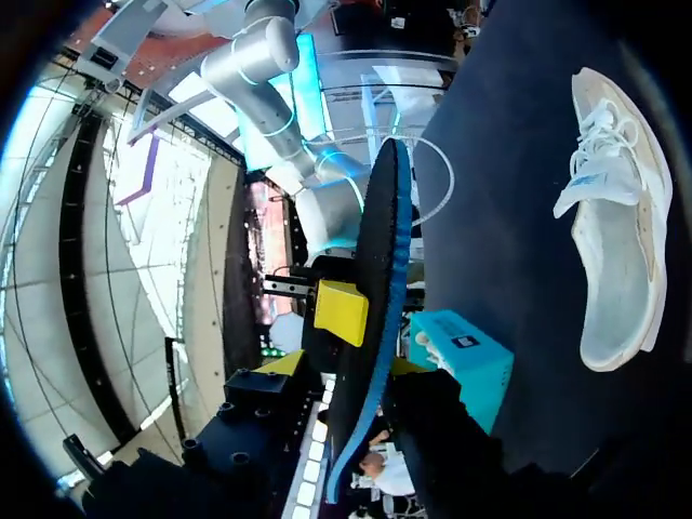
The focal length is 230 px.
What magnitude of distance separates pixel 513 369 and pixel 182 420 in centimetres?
647.1

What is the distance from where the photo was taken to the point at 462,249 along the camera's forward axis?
57.7cm

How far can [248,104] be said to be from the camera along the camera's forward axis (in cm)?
34.1

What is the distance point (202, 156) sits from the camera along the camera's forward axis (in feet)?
14.649

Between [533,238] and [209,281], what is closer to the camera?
[533,238]

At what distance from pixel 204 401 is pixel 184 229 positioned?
449.1cm

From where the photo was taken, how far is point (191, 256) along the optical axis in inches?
187.82

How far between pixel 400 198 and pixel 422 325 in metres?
0.576

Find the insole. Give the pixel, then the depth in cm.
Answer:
(373,324), 8.0 cm

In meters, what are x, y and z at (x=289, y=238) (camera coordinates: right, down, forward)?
(-1.702, -0.830, 6.976)

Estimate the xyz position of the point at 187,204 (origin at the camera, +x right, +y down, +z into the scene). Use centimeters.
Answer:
(-376.0, -144.8, 444.2)

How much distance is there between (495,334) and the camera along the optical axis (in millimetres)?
405

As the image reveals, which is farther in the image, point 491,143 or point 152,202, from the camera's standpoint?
point 152,202

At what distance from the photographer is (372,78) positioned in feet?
6.146

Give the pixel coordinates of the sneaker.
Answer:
(616, 250)

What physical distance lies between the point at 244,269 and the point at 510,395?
22.657 ft

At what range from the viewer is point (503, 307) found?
38.3 centimetres

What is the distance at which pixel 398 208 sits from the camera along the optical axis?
7.0 cm

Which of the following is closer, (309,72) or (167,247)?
(309,72)
